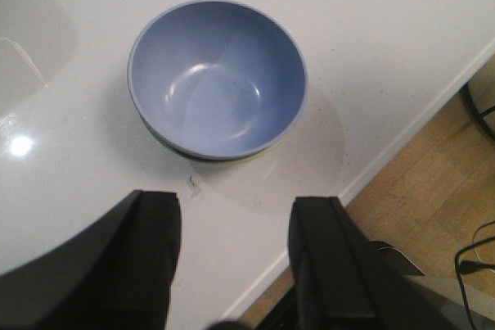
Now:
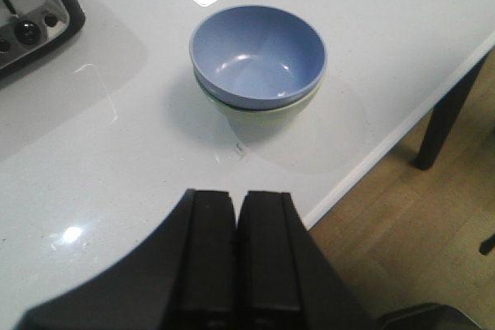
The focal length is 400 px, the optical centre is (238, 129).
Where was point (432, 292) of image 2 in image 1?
[377, 232]
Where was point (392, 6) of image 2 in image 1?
out of view
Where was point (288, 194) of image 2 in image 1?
on the gripper
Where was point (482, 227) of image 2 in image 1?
[431, 170]
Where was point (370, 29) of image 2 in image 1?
[356, 20]
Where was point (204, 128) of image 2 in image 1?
[151, 153]
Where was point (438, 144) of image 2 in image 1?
hidden
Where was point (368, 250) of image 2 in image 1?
hidden
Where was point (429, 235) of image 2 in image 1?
[381, 178]
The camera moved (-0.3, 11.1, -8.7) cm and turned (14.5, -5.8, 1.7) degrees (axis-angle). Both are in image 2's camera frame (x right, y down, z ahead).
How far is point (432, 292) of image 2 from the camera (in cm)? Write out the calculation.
In image 1: (377, 232)
Lens distortion: small
With the camera's turn undone = (377, 232) rotated by (-14.5, 5.8, -1.7) degrees = (448, 352)
Disparity in y = 352 - 292 = 60 px
Pixels from centre = 352 - 129 = 223 px
Depth = (focal length * move down - pixels from centre * move ahead) / disparity = (400 * 11.1 - 223 * (-8.7)) / 60 = (4440 - (-1940.1)) / 60 = 6380.1 / 60 = 106.3 cm
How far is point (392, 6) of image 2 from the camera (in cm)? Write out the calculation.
In image 1: out of view, so can't triangulate
Depth ~ 51.3 cm
